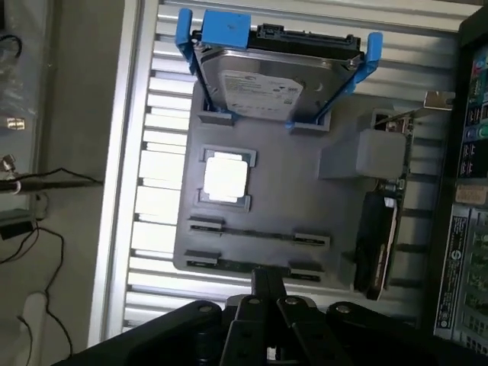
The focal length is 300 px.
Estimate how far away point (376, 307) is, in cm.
33.2
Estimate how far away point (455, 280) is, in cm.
31.1
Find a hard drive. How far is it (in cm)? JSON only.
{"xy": [267, 72], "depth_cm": 19.5}
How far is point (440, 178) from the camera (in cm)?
31.3
